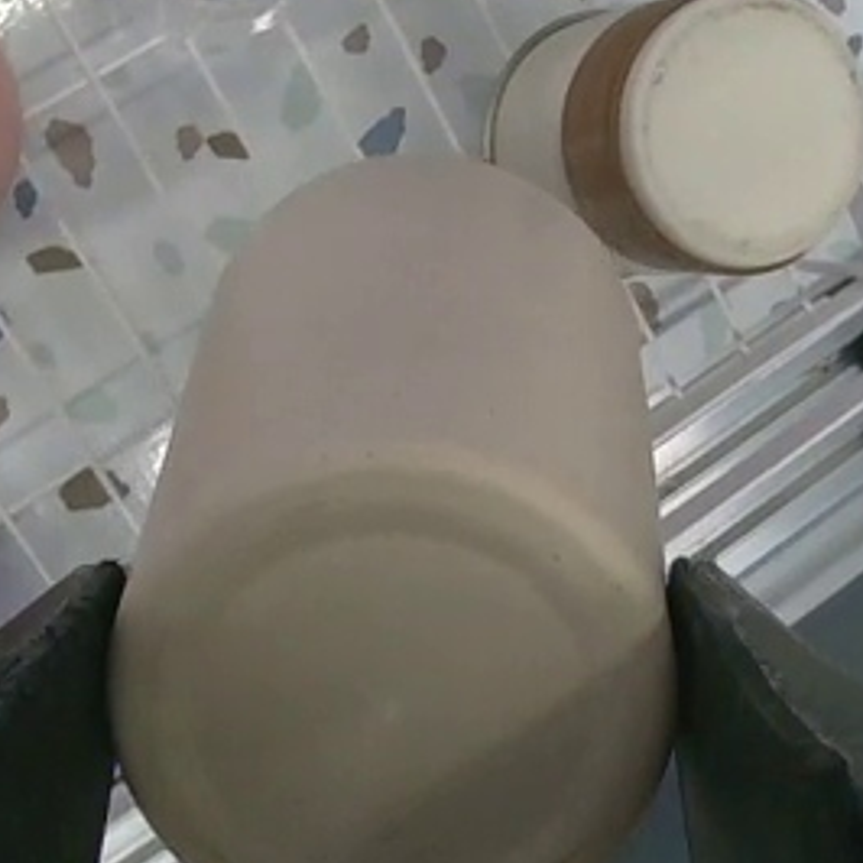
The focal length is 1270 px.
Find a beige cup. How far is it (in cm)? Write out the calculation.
Position in the image: (397, 660)
Edge pixels: (133, 576), (657, 529)
Apparent size = √((657 − 133)² + (576 − 529)²) = 526 px
Actual size ≈ 5.6 cm
Depth = focal length × actual size ÷ apparent size = 1270 × 5.6 ÷ 526 = 13.5 cm
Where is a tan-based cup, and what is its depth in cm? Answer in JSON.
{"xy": [699, 121], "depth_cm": 28.8}
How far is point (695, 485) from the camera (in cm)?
44.4
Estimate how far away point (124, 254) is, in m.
0.378
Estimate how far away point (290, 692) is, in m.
0.131
